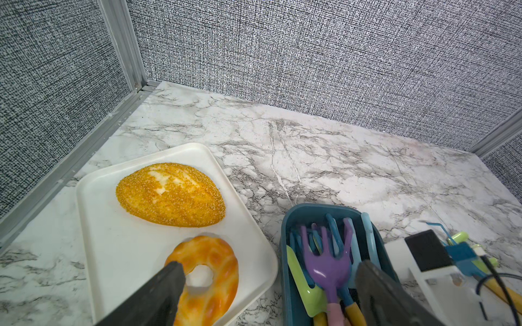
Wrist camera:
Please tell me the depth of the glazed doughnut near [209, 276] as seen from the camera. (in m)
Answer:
0.260 m.
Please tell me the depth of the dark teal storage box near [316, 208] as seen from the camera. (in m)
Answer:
0.299 m.
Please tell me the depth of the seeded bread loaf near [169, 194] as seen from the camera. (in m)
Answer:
0.267 m.
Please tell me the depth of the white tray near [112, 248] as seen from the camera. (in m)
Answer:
0.258 m.
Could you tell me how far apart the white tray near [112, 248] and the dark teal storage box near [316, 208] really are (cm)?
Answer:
30.5 cm.
